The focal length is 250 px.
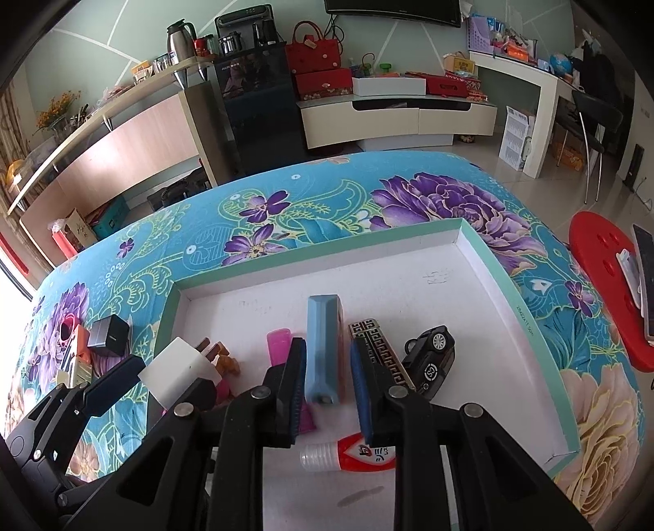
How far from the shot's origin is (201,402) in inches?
4.06

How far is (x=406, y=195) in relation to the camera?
11.08 inches

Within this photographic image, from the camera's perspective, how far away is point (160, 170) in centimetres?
112.3

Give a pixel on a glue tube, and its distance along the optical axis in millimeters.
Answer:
[348, 454], 116 millimeters

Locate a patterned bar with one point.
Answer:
(380, 351)

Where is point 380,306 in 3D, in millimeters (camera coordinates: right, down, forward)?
(44, 20, 197)

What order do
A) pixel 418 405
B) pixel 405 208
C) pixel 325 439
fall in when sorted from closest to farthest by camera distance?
pixel 418 405, pixel 325 439, pixel 405 208

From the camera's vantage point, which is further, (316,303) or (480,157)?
(480,157)

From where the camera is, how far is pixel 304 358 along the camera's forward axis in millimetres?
113

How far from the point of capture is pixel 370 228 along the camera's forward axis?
256 millimetres

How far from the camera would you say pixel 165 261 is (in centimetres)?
27.3

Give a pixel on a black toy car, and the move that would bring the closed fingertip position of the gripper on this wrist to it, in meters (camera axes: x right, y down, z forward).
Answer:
[429,360], offset (0.059, 0.009, 0.003)

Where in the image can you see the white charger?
(180, 372)

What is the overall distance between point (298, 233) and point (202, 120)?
91.3 cm

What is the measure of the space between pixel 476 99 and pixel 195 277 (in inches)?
72.18

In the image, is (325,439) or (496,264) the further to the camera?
(496,264)

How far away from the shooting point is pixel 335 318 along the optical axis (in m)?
0.15

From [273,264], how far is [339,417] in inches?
5.37

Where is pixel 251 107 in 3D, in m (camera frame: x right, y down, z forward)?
(-0.335, -0.786, 0.898)

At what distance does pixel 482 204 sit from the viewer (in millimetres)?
261
